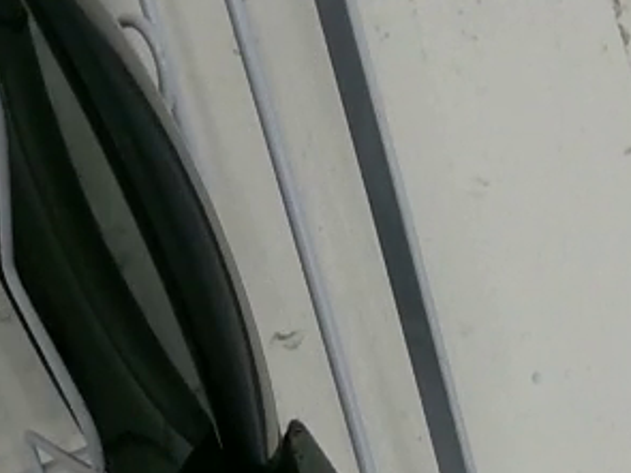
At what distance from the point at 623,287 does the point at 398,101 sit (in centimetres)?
11.6

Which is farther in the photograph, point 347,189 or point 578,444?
point 578,444

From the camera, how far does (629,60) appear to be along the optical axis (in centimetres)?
32.3

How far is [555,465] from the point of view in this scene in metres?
0.31

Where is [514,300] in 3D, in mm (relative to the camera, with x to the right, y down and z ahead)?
(69, 23, 299)

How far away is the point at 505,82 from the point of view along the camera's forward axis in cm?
29.8

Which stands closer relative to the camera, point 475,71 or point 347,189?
point 347,189

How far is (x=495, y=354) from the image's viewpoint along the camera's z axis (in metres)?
0.29

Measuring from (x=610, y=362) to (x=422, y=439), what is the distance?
86mm

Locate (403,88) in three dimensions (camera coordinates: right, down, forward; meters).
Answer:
(0.028, -0.047, 0.280)

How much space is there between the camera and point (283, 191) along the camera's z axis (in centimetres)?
26.0

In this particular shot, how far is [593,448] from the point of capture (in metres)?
0.32

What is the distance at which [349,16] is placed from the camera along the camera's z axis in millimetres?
272

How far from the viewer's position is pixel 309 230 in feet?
0.87

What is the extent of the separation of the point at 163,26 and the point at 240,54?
2.4cm

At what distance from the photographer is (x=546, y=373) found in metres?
0.31

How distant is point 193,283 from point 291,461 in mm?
31

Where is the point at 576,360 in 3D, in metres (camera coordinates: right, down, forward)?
(0.096, 0.046, 0.312)

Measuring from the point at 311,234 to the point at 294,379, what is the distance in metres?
0.05

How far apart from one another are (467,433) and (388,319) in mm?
52
